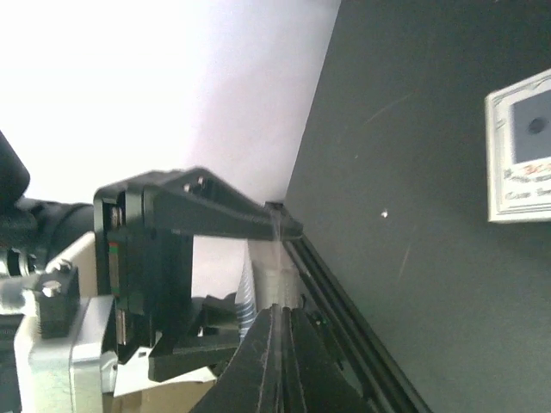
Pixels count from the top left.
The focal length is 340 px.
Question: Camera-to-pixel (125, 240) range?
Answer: About 16.6 cm

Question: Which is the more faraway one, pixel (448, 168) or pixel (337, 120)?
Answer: Pixel (337, 120)

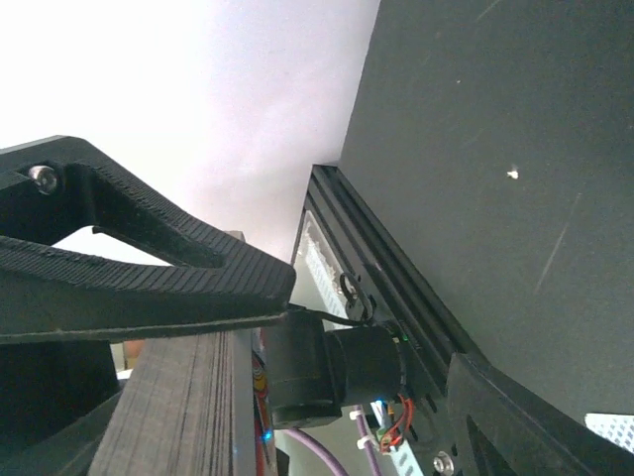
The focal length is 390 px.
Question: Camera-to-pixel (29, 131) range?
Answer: About 43.4 cm

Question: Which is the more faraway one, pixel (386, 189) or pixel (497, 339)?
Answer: Pixel (386, 189)

